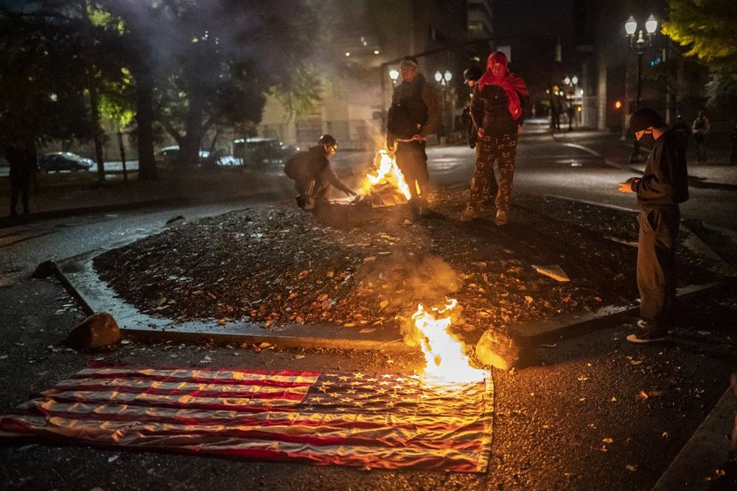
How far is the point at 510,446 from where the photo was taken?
338 cm

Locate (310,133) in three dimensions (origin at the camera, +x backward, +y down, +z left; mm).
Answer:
(-51562, -10089, 5194)

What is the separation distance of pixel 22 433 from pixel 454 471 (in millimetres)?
2705

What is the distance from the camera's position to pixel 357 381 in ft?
14.0

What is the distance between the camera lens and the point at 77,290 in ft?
23.3

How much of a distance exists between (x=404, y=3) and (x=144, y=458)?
53424mm

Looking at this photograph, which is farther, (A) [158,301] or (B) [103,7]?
(B) [103,7]

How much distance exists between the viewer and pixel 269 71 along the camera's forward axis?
2623 cm

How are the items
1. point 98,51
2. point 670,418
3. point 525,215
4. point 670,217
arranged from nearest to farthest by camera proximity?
1. point 670,418
2. point 670,217
3. point 525,215
4. point 98,51

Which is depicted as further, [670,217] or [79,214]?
[79,214]

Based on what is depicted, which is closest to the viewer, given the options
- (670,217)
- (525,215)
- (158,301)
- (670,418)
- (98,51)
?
(670,418)

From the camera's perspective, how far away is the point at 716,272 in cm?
649

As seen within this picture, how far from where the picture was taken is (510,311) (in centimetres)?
532

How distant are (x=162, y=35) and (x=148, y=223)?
1249 centimetres

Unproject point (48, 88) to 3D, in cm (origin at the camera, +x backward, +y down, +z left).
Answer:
(-2047, -561, 1141)

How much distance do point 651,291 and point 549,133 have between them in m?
53.0

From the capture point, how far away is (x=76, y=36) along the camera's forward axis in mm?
20578

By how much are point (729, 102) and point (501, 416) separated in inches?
1307

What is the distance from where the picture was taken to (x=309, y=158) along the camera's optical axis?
970 cm

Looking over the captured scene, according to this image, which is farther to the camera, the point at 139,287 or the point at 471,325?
the point at 139,287

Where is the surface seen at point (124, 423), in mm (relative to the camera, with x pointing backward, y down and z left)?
(-3750, 1162, 1590)

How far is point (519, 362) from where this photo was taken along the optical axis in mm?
4414

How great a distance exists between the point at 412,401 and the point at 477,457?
2.47ft
